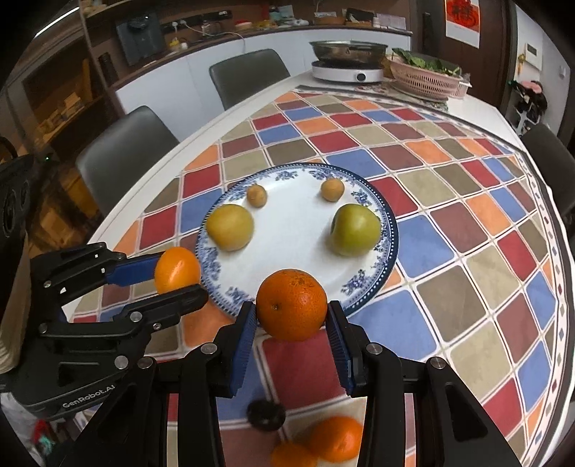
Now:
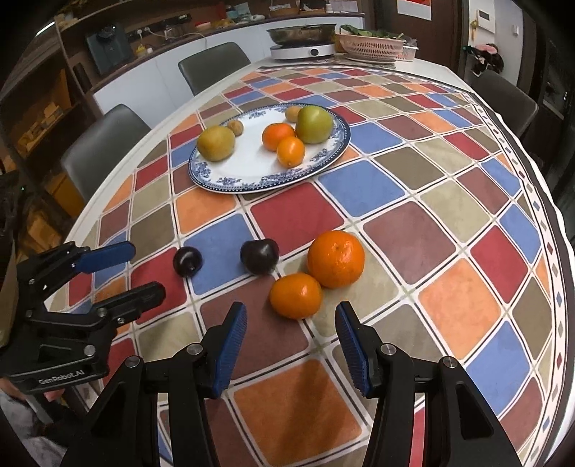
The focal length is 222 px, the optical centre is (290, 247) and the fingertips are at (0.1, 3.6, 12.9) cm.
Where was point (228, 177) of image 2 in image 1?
[240, 288]
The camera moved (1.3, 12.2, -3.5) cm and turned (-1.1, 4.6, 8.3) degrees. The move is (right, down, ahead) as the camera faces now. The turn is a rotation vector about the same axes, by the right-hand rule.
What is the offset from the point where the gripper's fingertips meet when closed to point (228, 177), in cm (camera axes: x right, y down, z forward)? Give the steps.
Match in image 1: (240, 288)
Lens distortion: small
Without the rotation = (240, 288) rotated by (1.1, -4.6, -8.3) degrees = (227, 293)
Shift in y = 293 - 177 = 116 px
Pixels from centre = 293 - 247 = 46 px
Depth = (focal length * move down - pixels from centre * move ahead) / shift = (222 * 12.2 - 46 * (-3.5)) / 116 = (2708.4 - (-161)) / 116 = 2869.4 / 116 = 24.7 cm
Right of the camera: about -7.4 cm
Down from the camera: about -8.4 cm
Offset = (right, down, depth) - fingertips = (-7.4, -8.4, 24.7) - (0.1, 3.6, 12.9) = (-7.5, -12.0, 11.8) cm
Is that point where the fingertips would close? no
